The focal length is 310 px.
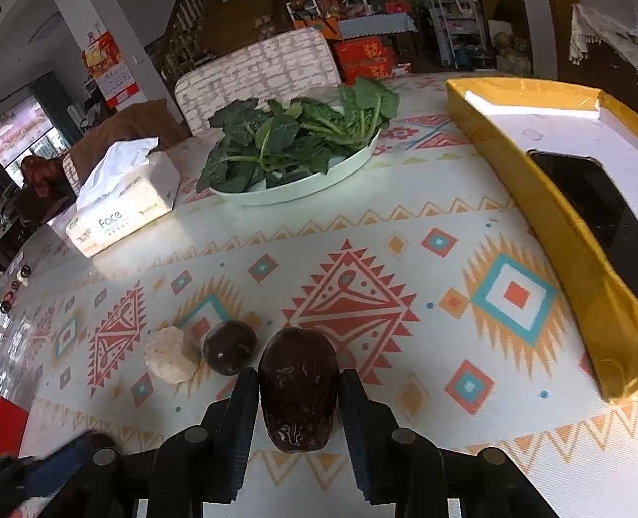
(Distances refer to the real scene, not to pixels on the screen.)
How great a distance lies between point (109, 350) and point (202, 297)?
94mm

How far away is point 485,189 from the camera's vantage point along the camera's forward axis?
0.198 m

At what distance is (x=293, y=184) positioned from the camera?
0.749ft

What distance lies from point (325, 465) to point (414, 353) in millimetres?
64

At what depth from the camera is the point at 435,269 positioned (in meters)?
0.163

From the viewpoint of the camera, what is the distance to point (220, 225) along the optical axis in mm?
258

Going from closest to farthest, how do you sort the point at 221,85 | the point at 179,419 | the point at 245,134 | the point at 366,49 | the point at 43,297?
1. the point at 179,419
2. the point at 245,134
3. the point at 43,297
4. the point at 221,85
5. the point at 366,49

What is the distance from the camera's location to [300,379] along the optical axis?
105mm

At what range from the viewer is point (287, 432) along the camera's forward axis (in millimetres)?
103

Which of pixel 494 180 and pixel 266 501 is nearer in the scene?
pixel 266 501

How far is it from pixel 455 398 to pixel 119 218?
35.4 centimetres

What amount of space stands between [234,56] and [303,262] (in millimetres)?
708

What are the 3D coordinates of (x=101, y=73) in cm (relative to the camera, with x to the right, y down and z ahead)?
(-172.7, -163.1, 172.9)

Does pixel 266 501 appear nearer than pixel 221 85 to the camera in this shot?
Yes

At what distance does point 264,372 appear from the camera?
0.366ft

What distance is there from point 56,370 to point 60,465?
0.166 meters

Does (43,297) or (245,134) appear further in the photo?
(43,297)

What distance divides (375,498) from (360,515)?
5.0cm

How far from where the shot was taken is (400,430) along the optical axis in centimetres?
7.6

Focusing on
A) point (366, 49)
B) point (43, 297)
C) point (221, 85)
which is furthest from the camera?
point (366, 49)

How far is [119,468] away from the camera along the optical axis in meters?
0.053

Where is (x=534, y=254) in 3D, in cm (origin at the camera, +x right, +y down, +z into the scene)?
(12.7, -0.7, 14.9)

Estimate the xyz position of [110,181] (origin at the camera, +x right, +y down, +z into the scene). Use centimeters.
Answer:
(-24.4, -10.2, 29.9)
